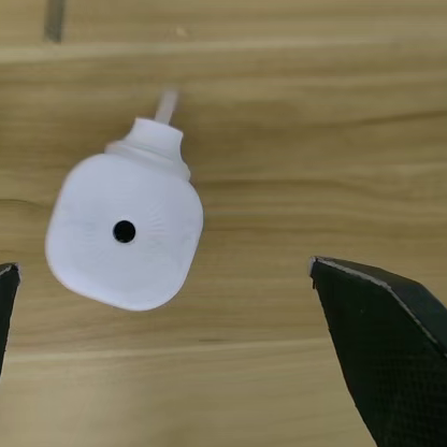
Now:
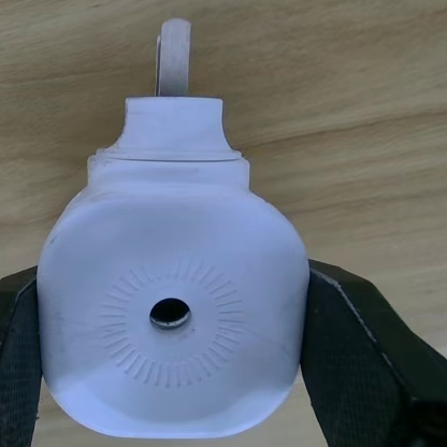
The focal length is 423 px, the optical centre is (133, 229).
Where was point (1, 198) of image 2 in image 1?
[42, 189]
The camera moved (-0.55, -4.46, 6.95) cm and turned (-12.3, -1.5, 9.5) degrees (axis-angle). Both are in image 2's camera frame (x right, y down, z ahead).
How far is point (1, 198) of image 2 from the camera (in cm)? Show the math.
Same point in image 1: (42, 189)
Lens distortion: small
With the camera's turn undone = (42, 189) rotated by (12.3, 1.5, -9.5) degrees = (37, 111)
Parallax in y = 111 - 198 = -87 px
Pixels from centre = 111 - 229 = -118 px
Depth = (focal length * move down - pixels from centre * move ahead) / parallax = (423 * (-4.46) - (-118) * 6.95) / (-87) = (-1886.58 - (-820.1)) / (-87) = -1066.48 / (-87) = 12.3 cm
